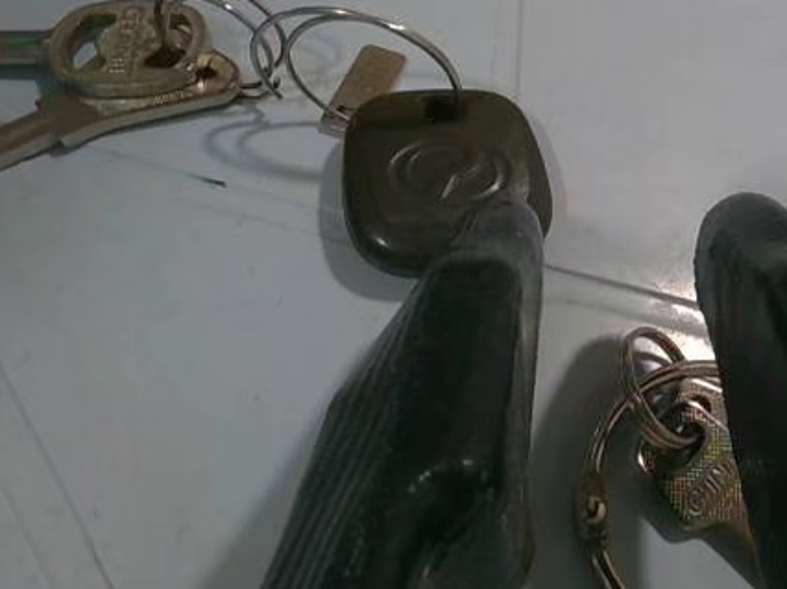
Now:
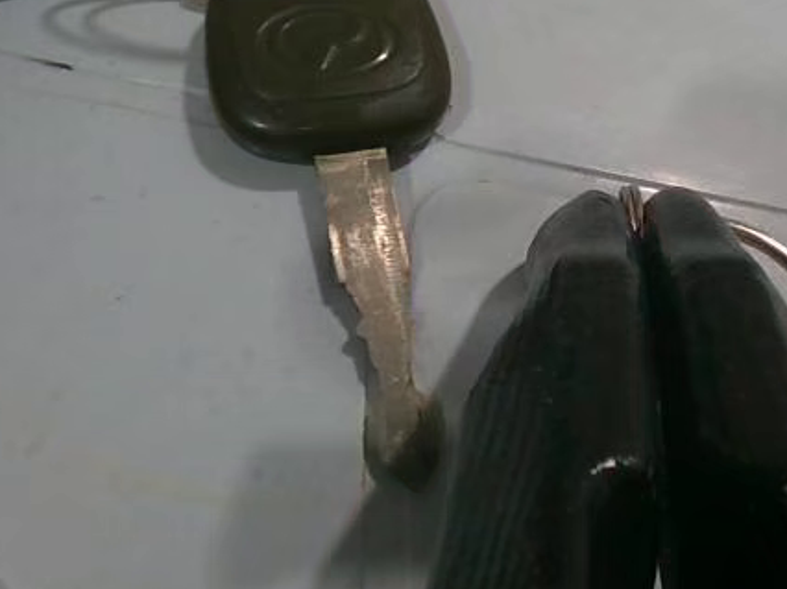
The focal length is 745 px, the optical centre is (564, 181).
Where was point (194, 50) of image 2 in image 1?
[329, 172]
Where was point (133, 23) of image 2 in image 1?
[279, 145]
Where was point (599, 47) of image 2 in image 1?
[681, 179]
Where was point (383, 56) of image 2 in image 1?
[495, 186]
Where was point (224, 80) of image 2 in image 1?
[358, 204]
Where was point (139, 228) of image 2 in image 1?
[277, 333]
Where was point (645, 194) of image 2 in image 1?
hidden
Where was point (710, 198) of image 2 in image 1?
hidden
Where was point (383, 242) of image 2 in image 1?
hidden
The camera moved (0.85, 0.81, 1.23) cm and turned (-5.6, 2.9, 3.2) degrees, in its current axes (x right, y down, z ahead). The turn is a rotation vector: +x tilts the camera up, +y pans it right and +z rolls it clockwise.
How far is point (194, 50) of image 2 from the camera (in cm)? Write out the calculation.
In image 1: (329, 172)
Lens distortion: small
Without the rotation = (329, 172) rotated by (5.6, -2.9, -3.2) degrees = (283, 113)
Shift in x = 283 - 194 = 89 px
Pixels from centre = 283 - 564 = -281 px
Depth = (focal length * move right - pixels from centre * move ahead) / shift = (745 * 0.85 - (-281) * 1.23) / 89 = (633.25 - (-345.63)) / 89 = 978.88 / 89 = 11.0 cm
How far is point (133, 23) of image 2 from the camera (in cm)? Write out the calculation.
In image 1: (279, 145)
Lens distortion: small
Without the rotation = (279, 145) rotated by (5.6, -2.9, -3.2) degrees = (228, 88)
Shift in x = 228 - 133 = 95 px
Pixels from centre = 228 - 564 = -336 px
Depth = (focal length * move right - pixels from centre * move ahead) / shift = (745 * 0.85 - (-336) * 1.23) / 95 = (633.25 - (-413.28)) / 95 = 1046.53 / 95 = 11.0 cm
